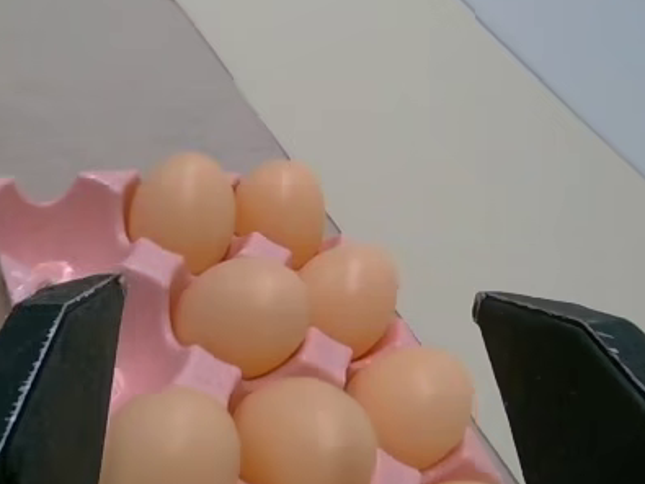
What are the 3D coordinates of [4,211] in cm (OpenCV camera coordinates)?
(-10.3, -1.0, 20.1)

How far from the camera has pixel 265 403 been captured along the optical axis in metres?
0.180

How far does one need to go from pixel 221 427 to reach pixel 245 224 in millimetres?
101

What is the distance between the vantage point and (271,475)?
169 millimetres

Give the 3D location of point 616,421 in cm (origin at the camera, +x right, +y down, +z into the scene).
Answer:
(3.1, 1.9, 7.1)

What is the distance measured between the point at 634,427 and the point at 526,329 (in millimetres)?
23

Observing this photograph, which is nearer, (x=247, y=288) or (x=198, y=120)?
(x=247, y=288)

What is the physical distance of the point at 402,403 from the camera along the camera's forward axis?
20.4 cm

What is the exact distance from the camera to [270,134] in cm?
35.3

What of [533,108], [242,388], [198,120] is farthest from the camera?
[533,108]

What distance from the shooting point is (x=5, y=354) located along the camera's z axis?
2.52 inches

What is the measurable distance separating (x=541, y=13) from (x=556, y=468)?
63.2cm

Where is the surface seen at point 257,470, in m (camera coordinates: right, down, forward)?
(-0.018, 0.061, 0.170)

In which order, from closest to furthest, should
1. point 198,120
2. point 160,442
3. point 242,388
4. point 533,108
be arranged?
point 160,442
point 242,388
point 198,120
point 533,108

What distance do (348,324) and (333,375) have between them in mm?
25

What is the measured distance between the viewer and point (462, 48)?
0.620 metres

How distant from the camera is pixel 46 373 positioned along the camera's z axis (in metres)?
0.064

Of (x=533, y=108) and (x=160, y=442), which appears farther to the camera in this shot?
(x=533, y=108)

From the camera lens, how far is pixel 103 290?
0.086 m

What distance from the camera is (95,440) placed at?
84 mm

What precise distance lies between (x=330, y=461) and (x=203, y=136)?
19.8 cm

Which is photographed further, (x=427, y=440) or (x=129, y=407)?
(x=427, y=440)

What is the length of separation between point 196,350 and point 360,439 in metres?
0.053
